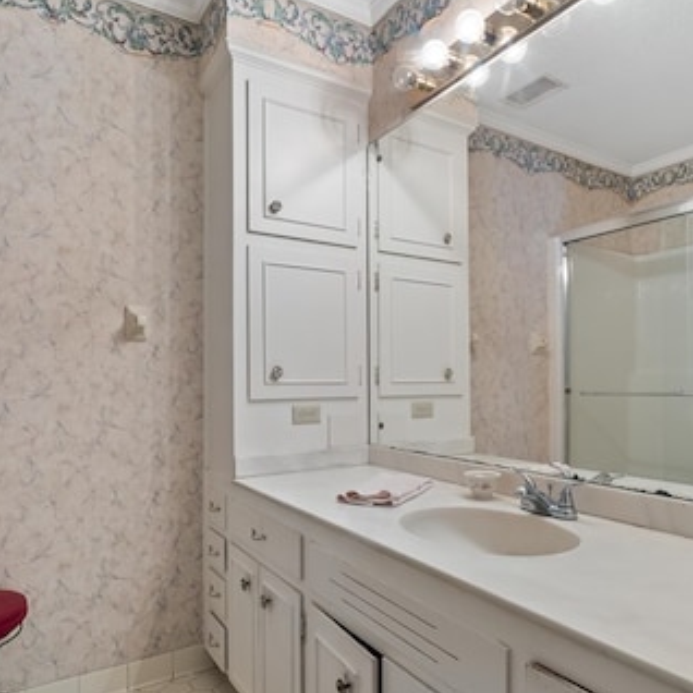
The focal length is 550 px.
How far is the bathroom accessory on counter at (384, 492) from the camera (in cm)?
155.0
